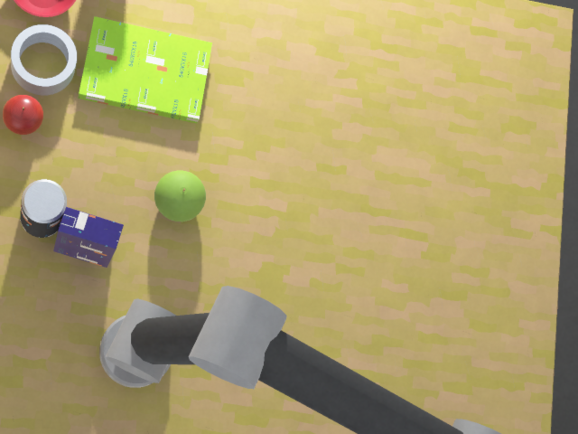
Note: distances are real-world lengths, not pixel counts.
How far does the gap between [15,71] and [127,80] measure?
177 millimetres

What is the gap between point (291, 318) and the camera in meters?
2.001

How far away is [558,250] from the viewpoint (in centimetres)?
213.0

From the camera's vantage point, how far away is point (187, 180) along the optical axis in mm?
1935

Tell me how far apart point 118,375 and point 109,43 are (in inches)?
20.95

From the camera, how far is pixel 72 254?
6.300 feet

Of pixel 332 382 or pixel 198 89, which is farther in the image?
pixel 198 89

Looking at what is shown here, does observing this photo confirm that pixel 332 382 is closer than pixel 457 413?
Yes

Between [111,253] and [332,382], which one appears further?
[111,253]

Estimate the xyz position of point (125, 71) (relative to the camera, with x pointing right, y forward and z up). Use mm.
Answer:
(-263, 1999, 233)

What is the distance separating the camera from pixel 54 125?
1.979 meters

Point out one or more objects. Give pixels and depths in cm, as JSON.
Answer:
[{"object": "box", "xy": [88, 237], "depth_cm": 178.8}]

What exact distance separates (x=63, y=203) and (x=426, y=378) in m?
0.655

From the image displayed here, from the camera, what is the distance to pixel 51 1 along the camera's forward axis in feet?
6.612

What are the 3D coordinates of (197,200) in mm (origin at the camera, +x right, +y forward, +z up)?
(-143, 1936, 26)

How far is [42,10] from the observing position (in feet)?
6.578

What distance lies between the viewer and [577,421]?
9.187 ft

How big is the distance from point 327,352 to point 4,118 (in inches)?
24.69
